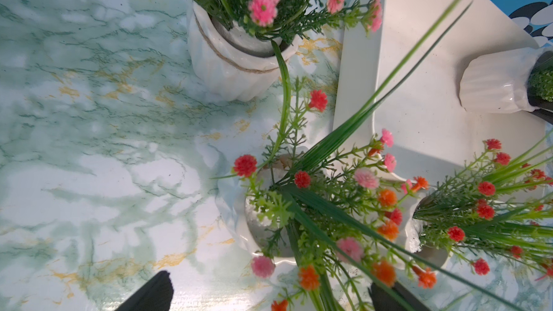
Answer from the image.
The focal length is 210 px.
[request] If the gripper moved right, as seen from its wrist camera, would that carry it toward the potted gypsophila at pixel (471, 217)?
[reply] Yes
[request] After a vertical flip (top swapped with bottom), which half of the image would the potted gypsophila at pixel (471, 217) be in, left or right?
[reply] Right
